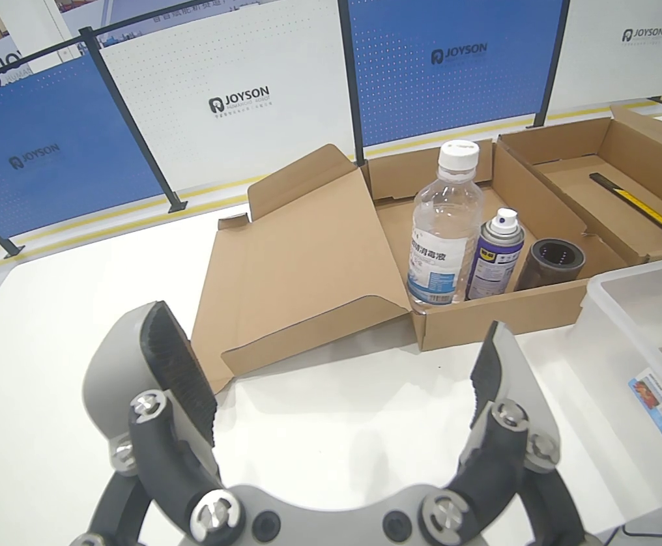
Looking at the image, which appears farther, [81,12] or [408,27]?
[81,12]

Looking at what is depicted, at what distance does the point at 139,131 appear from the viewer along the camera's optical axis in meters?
2.18

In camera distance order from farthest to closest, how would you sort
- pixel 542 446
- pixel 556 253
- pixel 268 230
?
pixel 268 230 → pixel 556 253 → pixel 542 446

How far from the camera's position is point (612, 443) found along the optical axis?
235 mm

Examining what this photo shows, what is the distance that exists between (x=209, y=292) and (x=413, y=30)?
2.33 metres

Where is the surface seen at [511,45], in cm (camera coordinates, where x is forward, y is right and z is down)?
(213.6, 121.0, -153.3)

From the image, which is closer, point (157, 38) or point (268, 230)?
point (268, 230)

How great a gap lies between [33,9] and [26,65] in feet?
2.64

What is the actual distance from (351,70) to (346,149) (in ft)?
1.69

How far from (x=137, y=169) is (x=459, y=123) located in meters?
2.42

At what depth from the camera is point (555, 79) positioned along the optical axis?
2.29 meters

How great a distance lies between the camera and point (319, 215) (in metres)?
0.47

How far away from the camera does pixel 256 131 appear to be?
230.8cm

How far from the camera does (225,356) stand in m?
0.30

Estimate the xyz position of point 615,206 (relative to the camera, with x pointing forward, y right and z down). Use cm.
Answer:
(45.2, 42.3, -10.2)

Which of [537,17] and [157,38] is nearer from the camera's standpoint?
[157,38]

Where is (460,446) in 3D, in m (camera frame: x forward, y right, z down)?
(0.255, 0.113, 0.151)

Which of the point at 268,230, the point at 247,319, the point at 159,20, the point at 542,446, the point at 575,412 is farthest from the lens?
the point at 159,20

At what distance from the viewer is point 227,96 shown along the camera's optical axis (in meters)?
2.14

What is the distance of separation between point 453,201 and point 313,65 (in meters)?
2.24

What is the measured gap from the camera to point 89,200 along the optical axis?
2405 millimetres

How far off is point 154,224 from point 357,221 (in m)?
2.34

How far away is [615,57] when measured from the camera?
2213 mm
